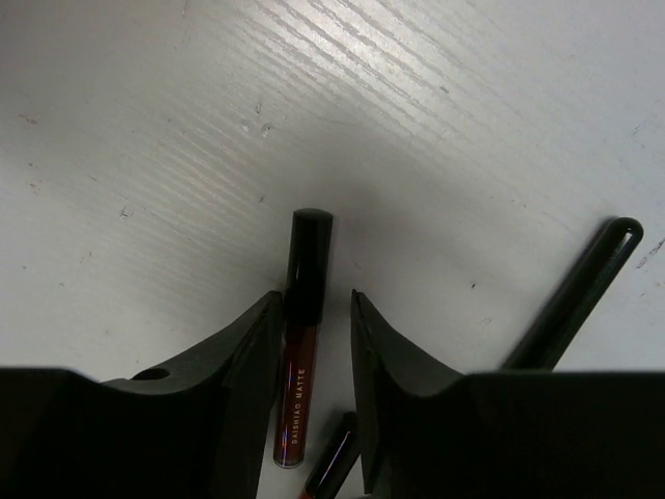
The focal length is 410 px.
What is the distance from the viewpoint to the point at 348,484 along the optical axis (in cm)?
18.1

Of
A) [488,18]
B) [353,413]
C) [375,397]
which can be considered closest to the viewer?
[375,397]

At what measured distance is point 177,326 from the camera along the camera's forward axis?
155mm

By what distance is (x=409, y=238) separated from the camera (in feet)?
0.47

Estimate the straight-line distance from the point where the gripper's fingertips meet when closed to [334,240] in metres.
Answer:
0.02

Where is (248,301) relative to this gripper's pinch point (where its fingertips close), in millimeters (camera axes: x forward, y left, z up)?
(2, 25, -1)

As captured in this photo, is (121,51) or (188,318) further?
(188,318)

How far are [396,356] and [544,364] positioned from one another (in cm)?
9.0

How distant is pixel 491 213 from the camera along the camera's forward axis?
0.14 metres

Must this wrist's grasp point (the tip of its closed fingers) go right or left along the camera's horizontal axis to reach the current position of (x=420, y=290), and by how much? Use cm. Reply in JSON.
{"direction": "right", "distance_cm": 3.9}

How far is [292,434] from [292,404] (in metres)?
0.01

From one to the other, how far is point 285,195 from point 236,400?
0.08m

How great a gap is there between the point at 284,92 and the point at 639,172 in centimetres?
12.1

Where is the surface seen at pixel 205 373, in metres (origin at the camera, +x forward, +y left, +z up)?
(0.076, 0.024, -0.022)

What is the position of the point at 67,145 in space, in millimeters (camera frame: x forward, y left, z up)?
(132, 87, 36)

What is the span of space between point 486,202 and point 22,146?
0.512 ft

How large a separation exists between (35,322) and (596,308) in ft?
0.70

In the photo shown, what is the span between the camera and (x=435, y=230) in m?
0.14

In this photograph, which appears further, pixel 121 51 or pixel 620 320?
pixel 620 320

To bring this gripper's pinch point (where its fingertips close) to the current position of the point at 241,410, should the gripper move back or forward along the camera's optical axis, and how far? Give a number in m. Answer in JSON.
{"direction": "back", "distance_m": 0.065}

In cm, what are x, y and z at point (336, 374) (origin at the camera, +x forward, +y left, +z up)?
(16.2, -0.1, -4.7)

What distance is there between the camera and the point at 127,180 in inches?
5.36

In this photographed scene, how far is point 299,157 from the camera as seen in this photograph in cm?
13.4

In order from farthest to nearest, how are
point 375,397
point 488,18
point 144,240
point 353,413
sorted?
point 353,413, point 144,240, point 488,18, point 375,397

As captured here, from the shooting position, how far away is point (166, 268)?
0.15 metres

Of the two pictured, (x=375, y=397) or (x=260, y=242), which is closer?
(x=375, y=397)

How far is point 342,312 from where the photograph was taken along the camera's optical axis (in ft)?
0.50
